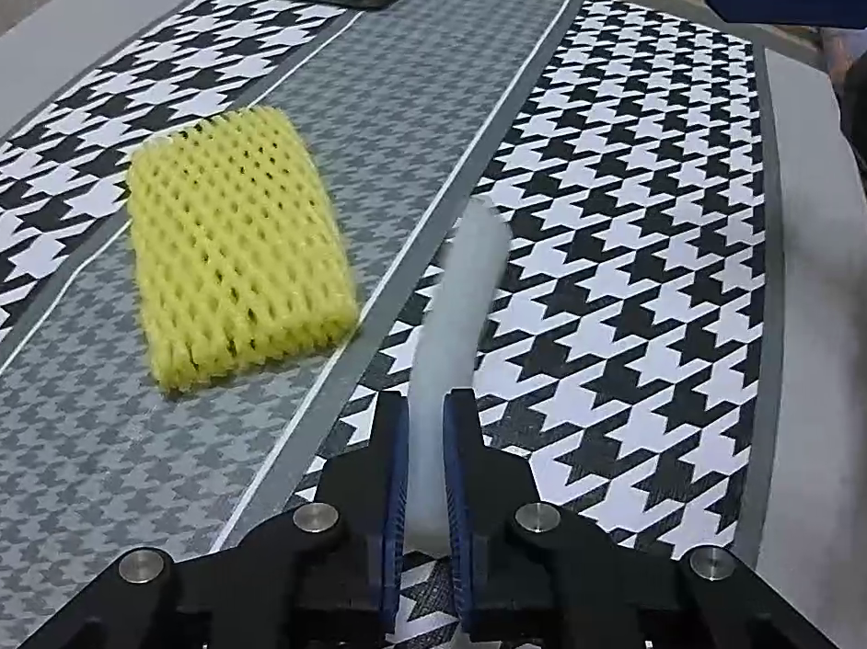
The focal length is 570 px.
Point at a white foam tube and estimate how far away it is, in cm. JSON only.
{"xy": [482, 237], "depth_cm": 17.3}
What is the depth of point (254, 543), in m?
0.07
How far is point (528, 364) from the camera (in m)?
0.16
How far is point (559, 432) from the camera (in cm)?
14.9
